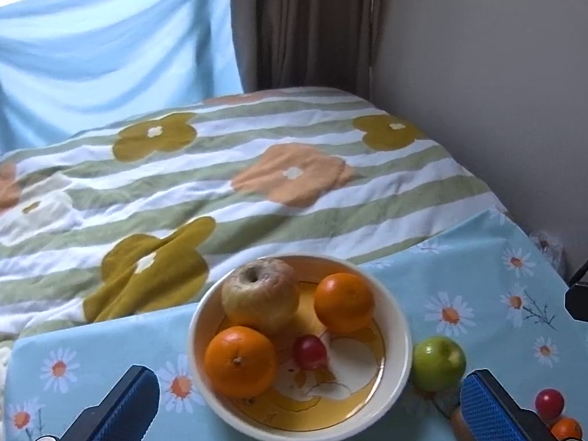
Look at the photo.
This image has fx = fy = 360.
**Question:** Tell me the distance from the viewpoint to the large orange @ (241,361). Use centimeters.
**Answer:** 26.4cm.

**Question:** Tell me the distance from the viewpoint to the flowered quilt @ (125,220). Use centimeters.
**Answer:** 72.4cm.

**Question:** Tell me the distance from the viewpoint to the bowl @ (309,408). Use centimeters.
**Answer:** 29.0cm.

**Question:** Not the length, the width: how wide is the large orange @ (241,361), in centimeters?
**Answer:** 5.9cm.

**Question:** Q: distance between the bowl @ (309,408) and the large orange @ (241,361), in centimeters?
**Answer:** 7.5cm.

